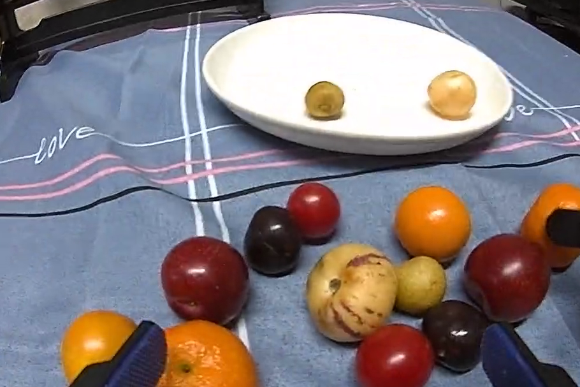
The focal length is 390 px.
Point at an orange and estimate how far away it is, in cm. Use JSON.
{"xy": [202, 381], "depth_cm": 11.7}
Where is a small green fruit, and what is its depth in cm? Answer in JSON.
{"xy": [324, 101], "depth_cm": 26.5}
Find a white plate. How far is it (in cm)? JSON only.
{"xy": [374, 50], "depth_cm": 38.1}
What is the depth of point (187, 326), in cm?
13.4
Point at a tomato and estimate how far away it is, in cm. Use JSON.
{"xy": [394, 362], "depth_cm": 13.1}
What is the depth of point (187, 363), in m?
0.120
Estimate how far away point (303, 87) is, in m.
0.321
